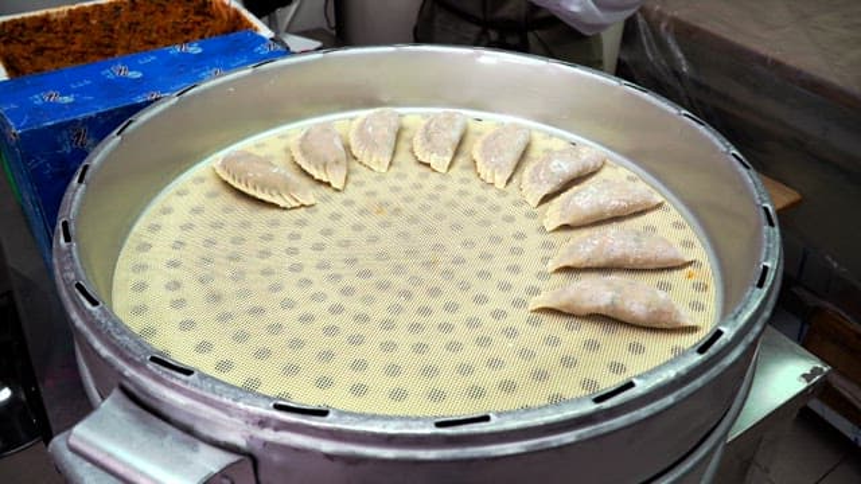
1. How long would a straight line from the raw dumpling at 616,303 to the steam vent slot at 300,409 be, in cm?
~25.9 centimeters
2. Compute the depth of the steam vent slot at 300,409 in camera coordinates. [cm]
~53.1 centimeters
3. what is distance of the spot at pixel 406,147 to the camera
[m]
~0.874 meters
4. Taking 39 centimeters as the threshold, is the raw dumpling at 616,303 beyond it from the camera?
yes
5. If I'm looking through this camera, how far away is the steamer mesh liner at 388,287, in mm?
~723 millimeters
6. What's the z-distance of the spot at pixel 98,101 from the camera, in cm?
~78.2 centimeters
